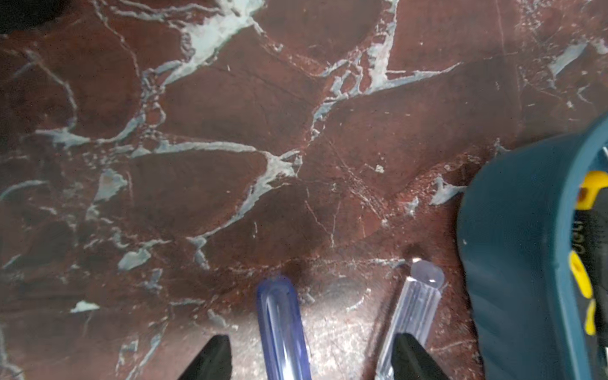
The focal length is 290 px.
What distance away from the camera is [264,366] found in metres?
0.137

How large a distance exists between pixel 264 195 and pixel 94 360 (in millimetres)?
96

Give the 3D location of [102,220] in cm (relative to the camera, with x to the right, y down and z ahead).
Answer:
(-8.6, 1.2, 12.6)

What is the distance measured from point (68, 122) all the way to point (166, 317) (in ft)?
0.291

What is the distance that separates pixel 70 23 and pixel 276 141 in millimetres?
99

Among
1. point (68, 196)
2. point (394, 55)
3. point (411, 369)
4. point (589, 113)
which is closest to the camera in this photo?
point (411, 369)

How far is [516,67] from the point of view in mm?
163

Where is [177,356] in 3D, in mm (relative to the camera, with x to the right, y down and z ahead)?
(-56, 69, 130)

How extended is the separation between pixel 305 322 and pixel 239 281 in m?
0.037

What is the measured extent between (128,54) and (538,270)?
0.180m

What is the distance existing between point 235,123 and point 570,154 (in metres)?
0.130

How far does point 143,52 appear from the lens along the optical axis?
12.8 cm

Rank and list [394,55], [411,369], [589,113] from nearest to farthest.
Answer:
[411,369] → [394,55] → [589,113]

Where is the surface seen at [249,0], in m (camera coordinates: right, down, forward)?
(-0.026, -0.085, 0.136)

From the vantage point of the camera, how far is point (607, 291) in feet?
0.482

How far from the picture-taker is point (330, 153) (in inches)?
5.63

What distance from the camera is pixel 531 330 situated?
0.106 meters

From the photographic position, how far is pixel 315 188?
14.2 centimetres

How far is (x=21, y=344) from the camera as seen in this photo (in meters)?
0.121

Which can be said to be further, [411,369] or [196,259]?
[196,259]

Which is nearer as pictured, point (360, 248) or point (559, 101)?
point (360, 248)

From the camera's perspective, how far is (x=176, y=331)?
13.0 cm

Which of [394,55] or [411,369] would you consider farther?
[394,55]
